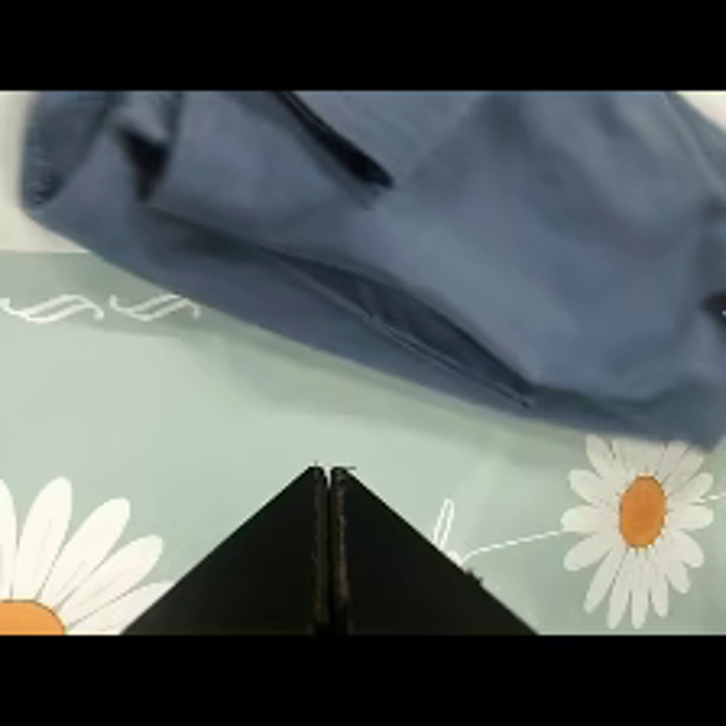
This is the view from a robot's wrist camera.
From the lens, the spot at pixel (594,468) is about 39.5 cm away.
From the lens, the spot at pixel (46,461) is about 26.0 cm away.
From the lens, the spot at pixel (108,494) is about 27.1 cm away.
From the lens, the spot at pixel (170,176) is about 27.2 cm away.
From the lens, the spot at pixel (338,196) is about 31.0 cm away.
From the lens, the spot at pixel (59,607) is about 26.4 cm away.
